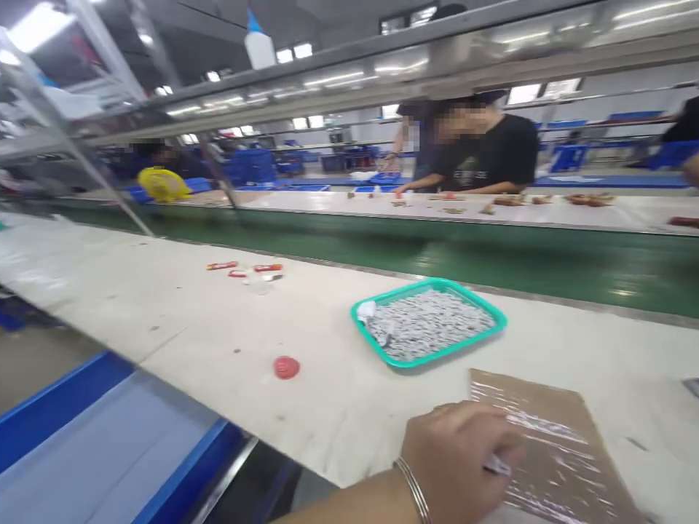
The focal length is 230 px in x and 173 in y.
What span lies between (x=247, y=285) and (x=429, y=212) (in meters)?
0.79

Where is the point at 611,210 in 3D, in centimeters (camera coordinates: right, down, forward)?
(92.8, -24.6, 84.3)

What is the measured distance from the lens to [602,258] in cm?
143.5

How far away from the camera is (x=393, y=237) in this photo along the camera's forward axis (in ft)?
3.29

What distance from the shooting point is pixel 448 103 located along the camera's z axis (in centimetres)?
101.0

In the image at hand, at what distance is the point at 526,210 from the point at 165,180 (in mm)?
2045

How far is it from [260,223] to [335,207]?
0.43 m

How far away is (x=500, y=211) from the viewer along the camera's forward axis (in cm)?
85.8

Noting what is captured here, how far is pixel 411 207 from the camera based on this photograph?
1.00m

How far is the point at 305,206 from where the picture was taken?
1301mm

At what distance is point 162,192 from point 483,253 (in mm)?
2058

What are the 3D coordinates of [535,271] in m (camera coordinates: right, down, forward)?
(1.051, 0.070, 1.349)

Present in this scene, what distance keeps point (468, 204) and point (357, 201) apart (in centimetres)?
53.8

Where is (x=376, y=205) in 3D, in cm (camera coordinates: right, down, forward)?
(13.6, -38.2, 114.5)

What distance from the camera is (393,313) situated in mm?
414

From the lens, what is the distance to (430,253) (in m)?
0.91

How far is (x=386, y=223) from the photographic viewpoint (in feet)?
3.83

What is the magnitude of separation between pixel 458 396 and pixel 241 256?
669 millimetres
